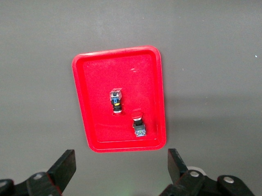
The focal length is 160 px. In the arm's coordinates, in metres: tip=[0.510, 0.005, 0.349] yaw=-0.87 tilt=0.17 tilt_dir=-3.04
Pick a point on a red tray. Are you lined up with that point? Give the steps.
Red tray: pixel (102, 73)
Where the gripper would land: (139, 93)
Error right in the picture ≈ -0.116 m
Error up in the picture ≈ 0.066 m
Picture right, in the arm's axes = (cos(yaw), sin(yaw)) = (cos(-0.87), sin(-0.87)) = (0.645, -0.764)
Picture up, in the arm's axes = (-sin(yaw), cos(yaw)) = (0.764, 0.645)
Move = error right × picture right + error up × picture up = -0.116 × (0.645, -0.764) + 0.066 × (0.764, 0.645) = (-0.024, 0.131) m
Target = tip + move = (0.510, 0.005) + (-0.024, 0.131) = (0.486, 0.136) m
Length of the move = √((-0.024)² + 0.131²) = 0.133 m
Lined up (within 0.02 m)? 0.133 ≥ 0.02, so no
